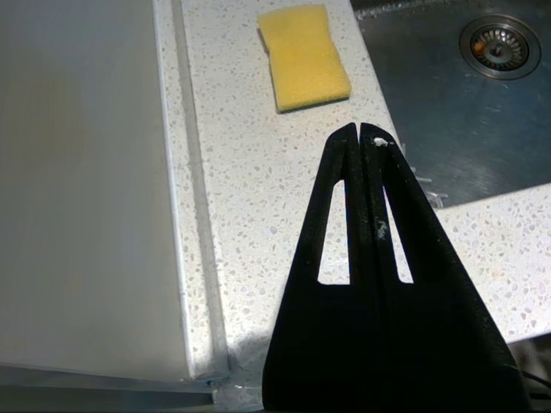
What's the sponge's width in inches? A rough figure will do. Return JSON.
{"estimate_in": 2}
